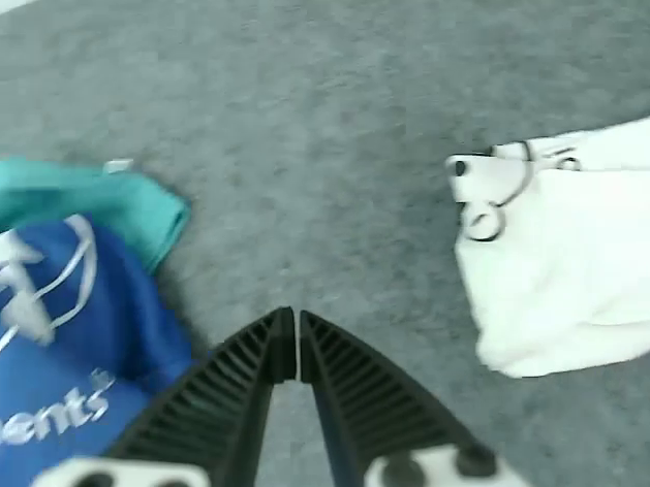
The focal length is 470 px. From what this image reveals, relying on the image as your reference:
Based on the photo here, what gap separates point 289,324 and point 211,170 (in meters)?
0.24

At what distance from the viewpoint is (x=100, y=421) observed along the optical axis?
240 mm

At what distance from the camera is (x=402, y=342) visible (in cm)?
30.7

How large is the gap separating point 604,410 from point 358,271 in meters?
0.17

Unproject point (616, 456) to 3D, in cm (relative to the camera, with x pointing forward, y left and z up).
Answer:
(28.1, -17.5, -12.8)

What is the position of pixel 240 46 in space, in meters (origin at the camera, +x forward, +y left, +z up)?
(0.366, 0.066, 0.154)

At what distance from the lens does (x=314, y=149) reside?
342mm

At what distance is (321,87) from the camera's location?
1.152ft

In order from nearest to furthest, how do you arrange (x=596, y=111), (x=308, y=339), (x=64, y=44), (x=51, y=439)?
(x=308, y=339) → (x=51, y=439) → (x=596, y=111) → (x=64, y=44)

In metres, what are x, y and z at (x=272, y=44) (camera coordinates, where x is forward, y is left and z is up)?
(0.363, 0.041, 0.154)

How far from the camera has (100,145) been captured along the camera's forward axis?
36.1 centimetres

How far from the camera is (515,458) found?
0.939 feet

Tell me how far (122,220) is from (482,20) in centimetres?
30.2

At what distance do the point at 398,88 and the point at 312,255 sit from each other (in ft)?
0.46

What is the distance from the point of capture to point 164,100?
1.191ft

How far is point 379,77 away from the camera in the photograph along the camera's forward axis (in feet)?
1.14

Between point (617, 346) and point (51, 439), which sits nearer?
point (51, 439)

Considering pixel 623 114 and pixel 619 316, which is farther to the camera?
pixel 623 114

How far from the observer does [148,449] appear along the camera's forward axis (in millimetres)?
79

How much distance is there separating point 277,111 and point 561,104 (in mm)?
202

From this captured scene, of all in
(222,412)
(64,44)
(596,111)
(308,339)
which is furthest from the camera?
(64,44)

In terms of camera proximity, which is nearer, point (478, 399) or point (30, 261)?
point (30, 261)
